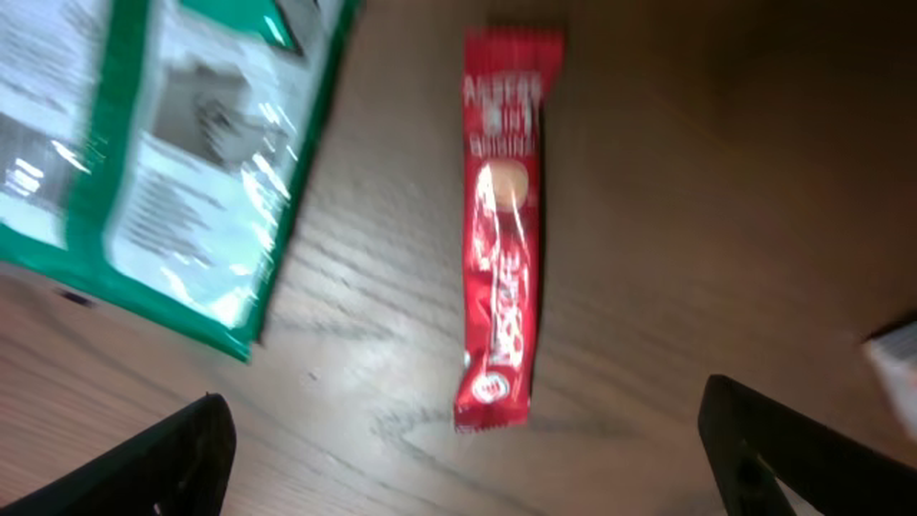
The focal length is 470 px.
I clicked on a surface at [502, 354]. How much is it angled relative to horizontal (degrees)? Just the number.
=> 8
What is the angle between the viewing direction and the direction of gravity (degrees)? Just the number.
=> 18
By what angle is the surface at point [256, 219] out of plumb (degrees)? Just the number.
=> 83
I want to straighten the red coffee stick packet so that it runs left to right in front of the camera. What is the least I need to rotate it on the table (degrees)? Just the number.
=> 88
